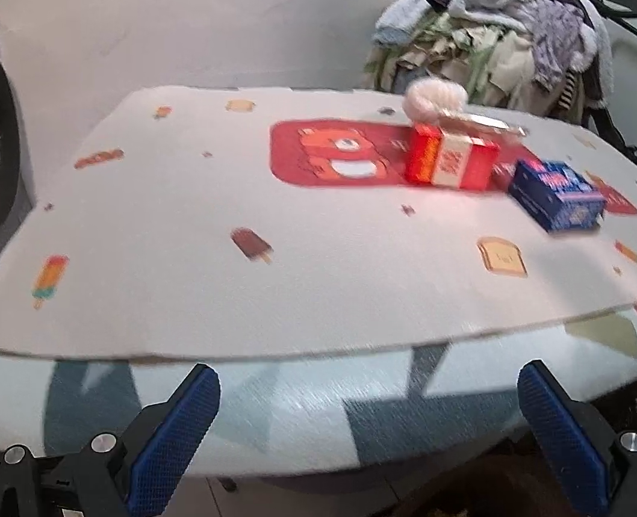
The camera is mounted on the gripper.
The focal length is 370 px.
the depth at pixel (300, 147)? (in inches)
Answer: 16.0
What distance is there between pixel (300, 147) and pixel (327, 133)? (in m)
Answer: 0.056
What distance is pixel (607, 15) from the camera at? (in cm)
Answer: 75.6
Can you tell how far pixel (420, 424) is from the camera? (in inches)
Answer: 7.2
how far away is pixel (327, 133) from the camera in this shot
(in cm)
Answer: 44.1
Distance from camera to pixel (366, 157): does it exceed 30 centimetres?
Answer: Yes.
